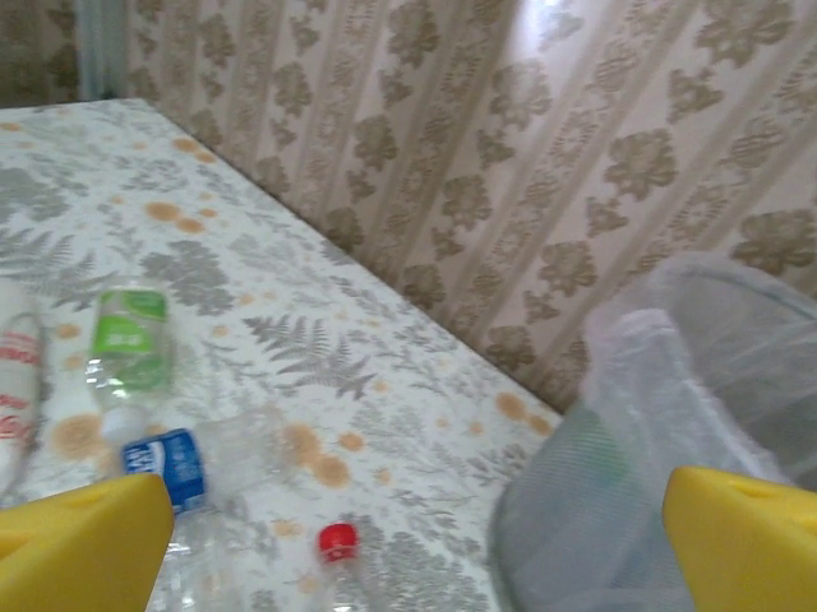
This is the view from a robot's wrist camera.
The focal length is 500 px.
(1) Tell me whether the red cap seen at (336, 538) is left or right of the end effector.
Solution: Left
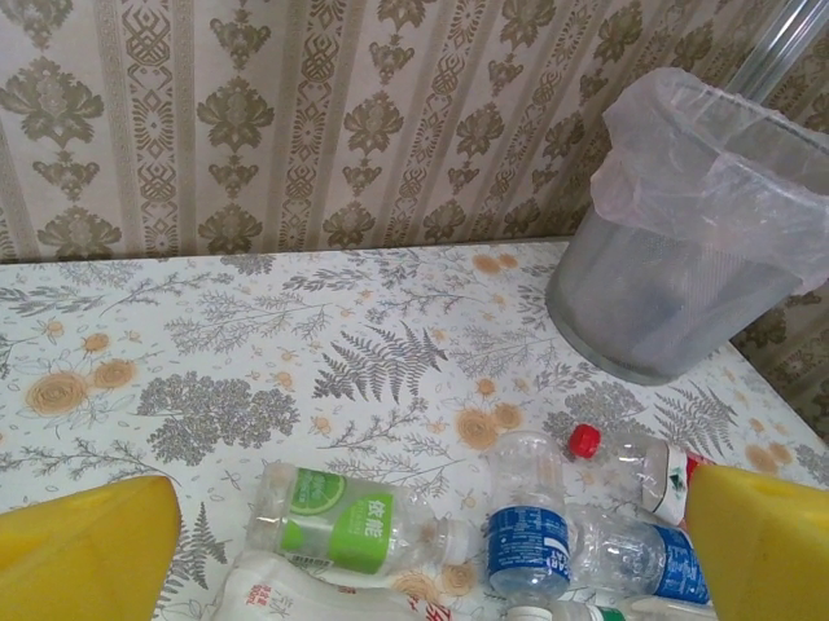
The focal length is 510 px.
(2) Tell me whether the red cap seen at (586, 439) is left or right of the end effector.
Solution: Right
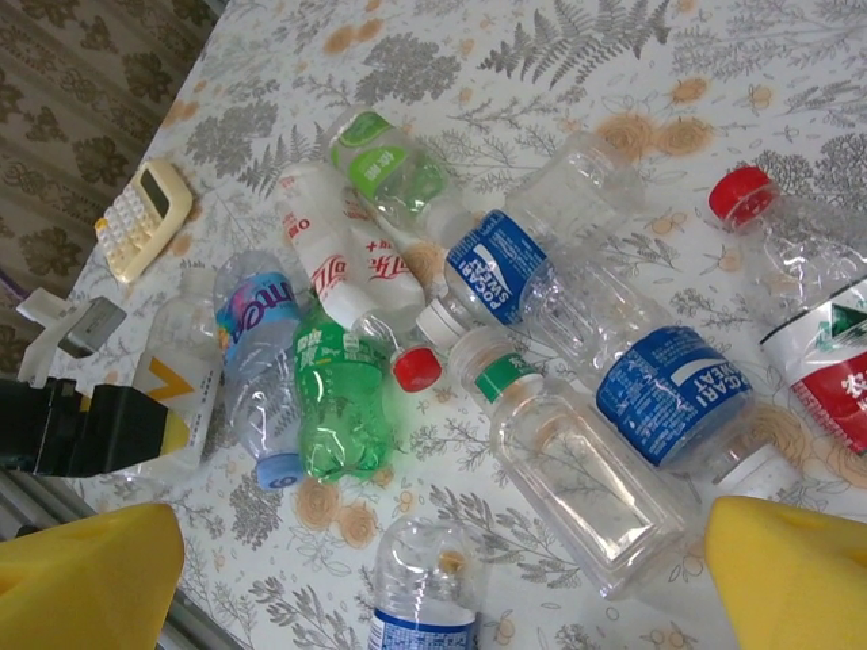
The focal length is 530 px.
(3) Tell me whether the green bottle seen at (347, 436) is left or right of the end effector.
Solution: Left
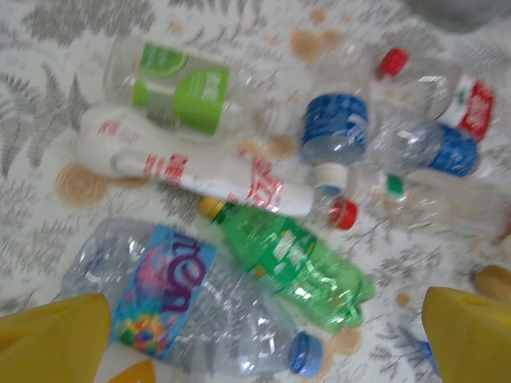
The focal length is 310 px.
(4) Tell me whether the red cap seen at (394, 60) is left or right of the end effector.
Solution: Right
